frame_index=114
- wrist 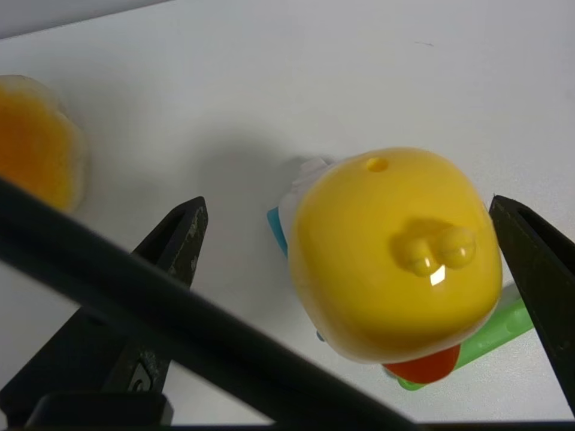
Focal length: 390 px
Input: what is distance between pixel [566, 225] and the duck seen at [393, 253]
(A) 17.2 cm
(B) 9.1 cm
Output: (A)
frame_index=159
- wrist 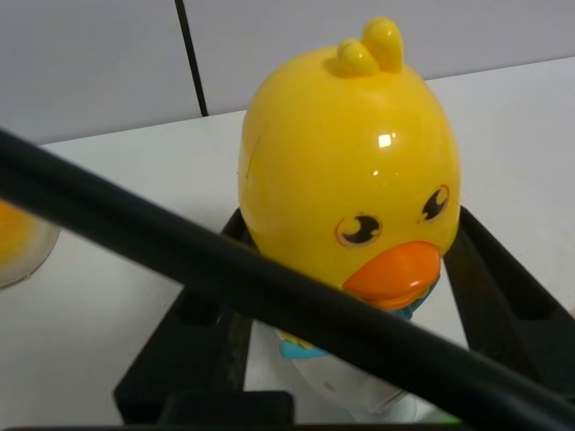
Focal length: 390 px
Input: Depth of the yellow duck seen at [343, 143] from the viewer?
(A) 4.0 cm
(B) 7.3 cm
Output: (B)
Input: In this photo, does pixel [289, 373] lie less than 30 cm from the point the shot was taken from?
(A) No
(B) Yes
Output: (B)
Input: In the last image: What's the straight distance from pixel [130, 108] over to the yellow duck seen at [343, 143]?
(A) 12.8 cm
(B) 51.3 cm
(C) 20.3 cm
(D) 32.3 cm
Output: (C)
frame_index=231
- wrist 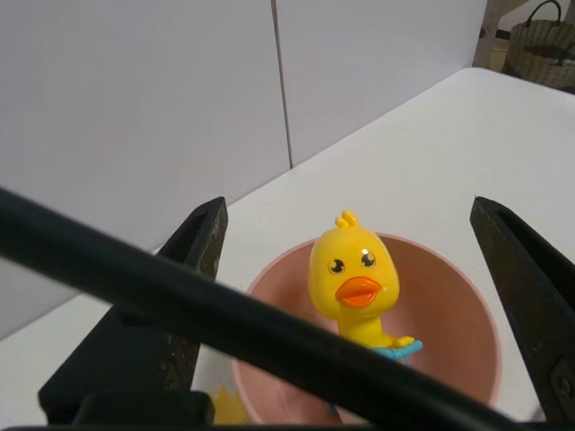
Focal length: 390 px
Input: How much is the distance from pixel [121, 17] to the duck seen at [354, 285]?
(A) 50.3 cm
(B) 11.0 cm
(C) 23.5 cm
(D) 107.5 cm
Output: (C)
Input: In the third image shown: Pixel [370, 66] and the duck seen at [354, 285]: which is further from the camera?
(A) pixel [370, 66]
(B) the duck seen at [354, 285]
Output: (A)
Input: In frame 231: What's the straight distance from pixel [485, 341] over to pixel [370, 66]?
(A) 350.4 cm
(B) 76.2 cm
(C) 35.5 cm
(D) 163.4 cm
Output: (C)
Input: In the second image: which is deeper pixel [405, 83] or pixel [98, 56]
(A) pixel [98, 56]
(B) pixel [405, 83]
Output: (A)
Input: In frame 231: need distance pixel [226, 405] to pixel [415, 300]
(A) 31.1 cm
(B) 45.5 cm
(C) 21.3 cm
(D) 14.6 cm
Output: (D)
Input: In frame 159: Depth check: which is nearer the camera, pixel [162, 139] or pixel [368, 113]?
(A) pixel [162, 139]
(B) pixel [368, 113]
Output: (B)
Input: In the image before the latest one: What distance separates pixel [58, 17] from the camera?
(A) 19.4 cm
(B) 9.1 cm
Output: (A)
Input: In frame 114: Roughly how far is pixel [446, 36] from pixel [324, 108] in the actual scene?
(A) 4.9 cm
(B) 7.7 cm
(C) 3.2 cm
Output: (B)
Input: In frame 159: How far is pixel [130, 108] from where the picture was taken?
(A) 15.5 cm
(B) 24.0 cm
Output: (B)
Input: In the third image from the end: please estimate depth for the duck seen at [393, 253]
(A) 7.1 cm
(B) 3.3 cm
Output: (A)
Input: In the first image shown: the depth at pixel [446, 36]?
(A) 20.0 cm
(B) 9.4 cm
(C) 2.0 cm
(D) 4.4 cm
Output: (A)
